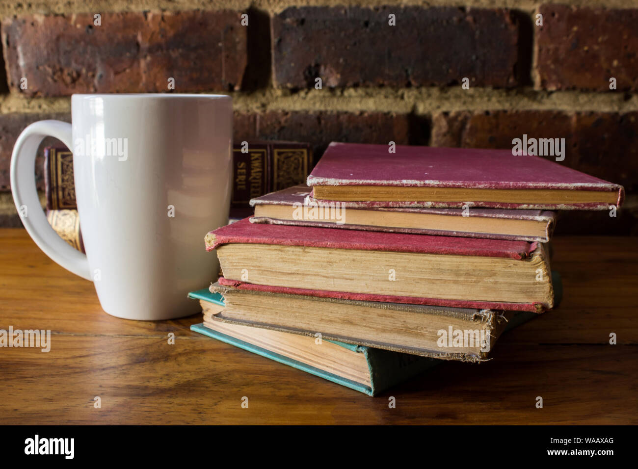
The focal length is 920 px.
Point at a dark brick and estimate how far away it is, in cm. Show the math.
Location: (394, 46)
Endpoints: (274, 46), (517, 46)
Size in pixels = 517 - 274 = 243 px
Actual size ≈ 19.9 cm
Distance from the camera = focal length × actual size / size in pixels = 920 × 19.9 / 243 = 75.3 cm
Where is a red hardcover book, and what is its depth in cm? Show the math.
Location: (383, 267)
Endpoints: (207, 249), (549, 280)
Size in pixels = √((549 - 207)² + (280 - 249)²) = 343 px
Actual size ≈ 17.7 cm
Distance from the camera = focal length × actual size / size in pixels = 920 × 17.7 / 343 = 47.5 cm
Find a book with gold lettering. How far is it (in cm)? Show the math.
Location: (247, 181)
Endpoints: (46, 198), (310, 164)
Size in pixels = √((310 - 46)² + (198 - 164)²) = 266 px
Actual size ≈ 20.0 cm
Distance from the camera = focal length × actual size / size in pixels = 920 × 20.0 / 266 = 69.2 cm
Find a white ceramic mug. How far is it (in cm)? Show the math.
Location: (137, 195)
Endpoints: (137, 95), (137, 318)
Size in pixels = 318 - 95 = 223 px
Actual size ≈ 13.0 cm
Distance from the camera = focal length × actual size / size in pixels = 920 × 13.0 / 223 = 53.6 cm
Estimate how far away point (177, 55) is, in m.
0.763
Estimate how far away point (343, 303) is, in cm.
47.9
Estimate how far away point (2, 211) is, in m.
0.828
